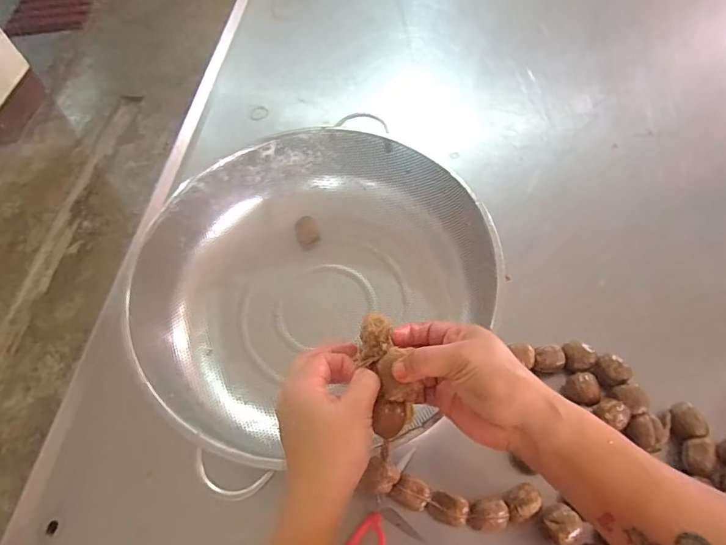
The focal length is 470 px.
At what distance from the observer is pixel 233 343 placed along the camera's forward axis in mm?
565

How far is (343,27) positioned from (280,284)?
565mm

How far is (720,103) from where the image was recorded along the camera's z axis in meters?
0.705

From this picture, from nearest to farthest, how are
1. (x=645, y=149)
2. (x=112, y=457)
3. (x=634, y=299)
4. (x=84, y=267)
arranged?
(x=112, y=457), (x=634, y=299), (x=645, y=149), (x=84, y=267)

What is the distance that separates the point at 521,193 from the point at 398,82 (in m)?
0.300

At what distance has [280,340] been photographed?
572 mm

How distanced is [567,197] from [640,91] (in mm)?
247

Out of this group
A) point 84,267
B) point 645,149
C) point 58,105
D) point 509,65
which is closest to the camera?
point 645,149

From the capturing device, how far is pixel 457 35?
34.10 inches

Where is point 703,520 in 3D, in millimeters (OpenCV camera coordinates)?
(197, 144, 270)

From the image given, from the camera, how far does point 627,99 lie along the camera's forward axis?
2.405 feet

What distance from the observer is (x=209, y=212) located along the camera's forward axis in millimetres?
613

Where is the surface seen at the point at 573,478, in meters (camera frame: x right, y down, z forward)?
(0.135, 0.132, 0.299)

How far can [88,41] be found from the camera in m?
2.245

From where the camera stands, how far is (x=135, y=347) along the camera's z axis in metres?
0.456

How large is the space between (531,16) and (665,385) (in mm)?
691

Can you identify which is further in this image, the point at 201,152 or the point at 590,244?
the point at 201,152

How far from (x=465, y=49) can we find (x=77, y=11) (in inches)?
92.16

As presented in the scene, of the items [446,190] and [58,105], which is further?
[58,105]

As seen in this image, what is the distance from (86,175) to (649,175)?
191.1cm

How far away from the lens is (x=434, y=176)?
0.558 meters

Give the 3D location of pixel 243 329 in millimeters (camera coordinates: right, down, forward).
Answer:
(-148, 71, 576)

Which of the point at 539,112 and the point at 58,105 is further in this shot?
the point at 58,105
